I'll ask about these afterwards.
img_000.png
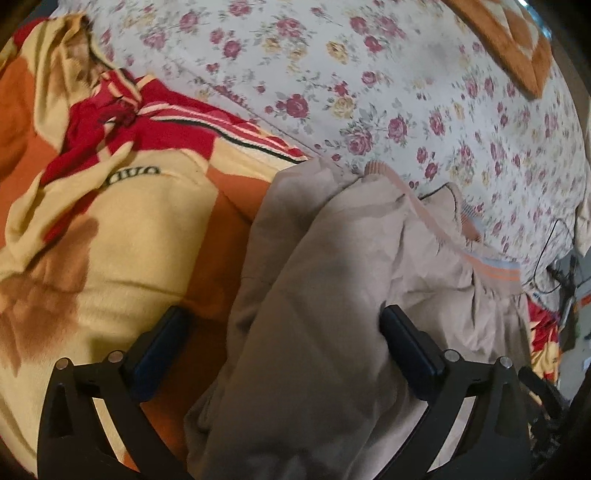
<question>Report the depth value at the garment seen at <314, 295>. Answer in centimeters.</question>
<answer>Approx. 8.3 cm</answer>
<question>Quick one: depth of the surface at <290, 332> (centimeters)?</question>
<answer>Approx. 7.6 cm</answer>
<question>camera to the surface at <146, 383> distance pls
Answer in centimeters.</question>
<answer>Approx. 6.1 cm</answer>
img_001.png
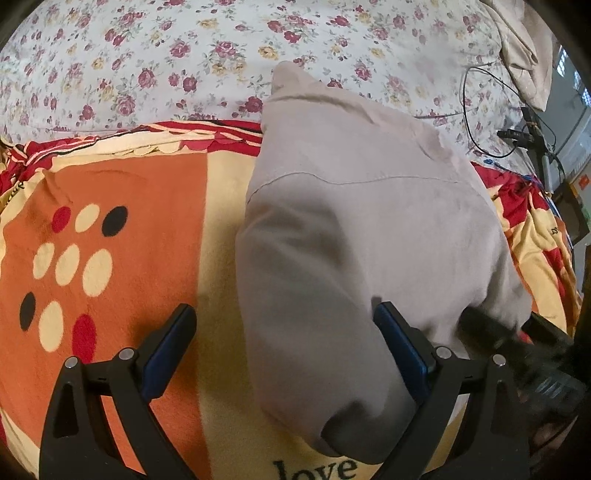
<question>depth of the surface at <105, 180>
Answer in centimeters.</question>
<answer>Approx. 18.1 cm</answer>
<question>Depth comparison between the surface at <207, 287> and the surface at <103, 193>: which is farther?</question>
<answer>The surface at <103, 193></answer>
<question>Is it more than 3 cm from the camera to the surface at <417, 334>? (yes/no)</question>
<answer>Yes</answer>
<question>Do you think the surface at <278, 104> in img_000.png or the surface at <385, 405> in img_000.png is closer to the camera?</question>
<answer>The surface at <385, 405> in img_000.png</answer>
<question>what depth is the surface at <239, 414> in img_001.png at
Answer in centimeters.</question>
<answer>Approx. 9.6 cm</answer>
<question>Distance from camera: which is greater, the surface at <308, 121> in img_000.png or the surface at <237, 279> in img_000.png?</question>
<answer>The surface at <308, 121> in img_000.png</answer>
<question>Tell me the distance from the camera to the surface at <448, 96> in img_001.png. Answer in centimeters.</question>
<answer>Approx. 27.8 cm</answer>
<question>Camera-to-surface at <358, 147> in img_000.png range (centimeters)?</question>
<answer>Approx. 21.8 cm</answer>
